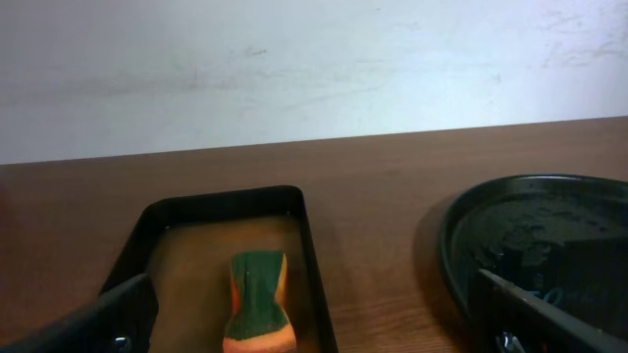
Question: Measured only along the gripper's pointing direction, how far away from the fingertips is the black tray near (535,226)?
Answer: about 236 millimetres

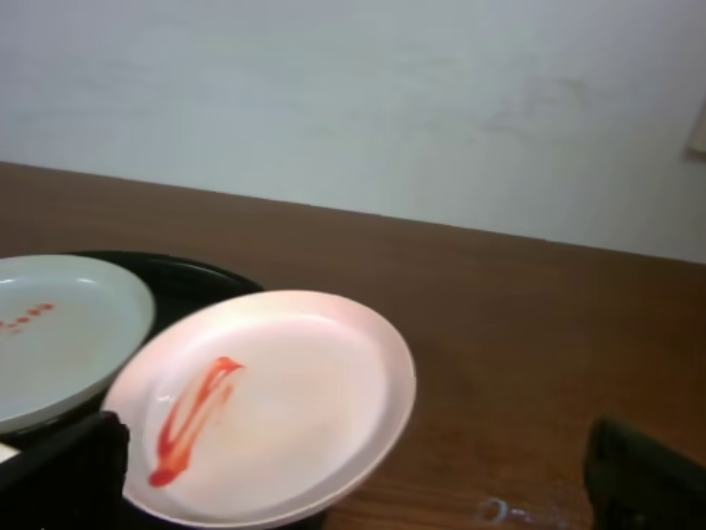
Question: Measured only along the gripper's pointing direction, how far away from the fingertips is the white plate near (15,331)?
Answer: about 222 millimetres

